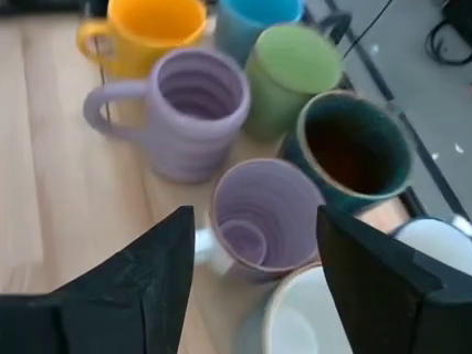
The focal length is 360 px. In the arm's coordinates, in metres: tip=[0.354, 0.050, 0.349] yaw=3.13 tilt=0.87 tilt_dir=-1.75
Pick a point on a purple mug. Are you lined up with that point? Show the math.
Purple mug: at (264, 216)
Going straight down, the gripper lands at: (176, 316)
Gap right in the picture ≈ 0.055 m
Gap up in the picture ≈ 0.063 m
Picture right, in the arm's axes = (cos(yaw), sin(yaw)) = (cos(3.13), sin(3.13)) = (-1.000, 0.012)
Picture up, in the arm's axes = (-sin(yaw), cos(yaw)) = (-0.012, -1.000)
Move = gap right × picture right + gap up × picture up = 0.055 × (-1.000, 0.012) + 0.063 × (-0.012, -1.000) = (-0.056, -0.062) m
Goal = tip + move = (0.354, 0.050) + (-0.056, -0.062) = (0.298, -0.012) m
Length of the move = √((-0.056)² + (-0.062)²) = 0.084 m
Lined up (within 0.02 m)? 0.084 ≥ 0.02, so no
